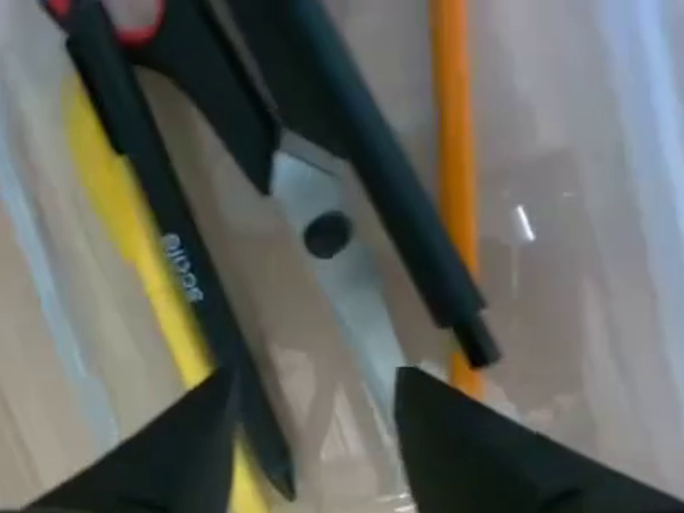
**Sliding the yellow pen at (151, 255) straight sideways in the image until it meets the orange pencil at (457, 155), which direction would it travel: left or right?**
Right.

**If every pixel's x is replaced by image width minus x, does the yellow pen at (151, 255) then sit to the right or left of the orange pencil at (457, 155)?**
Right.

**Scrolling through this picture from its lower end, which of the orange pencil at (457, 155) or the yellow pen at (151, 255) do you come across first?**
The yellow pen.

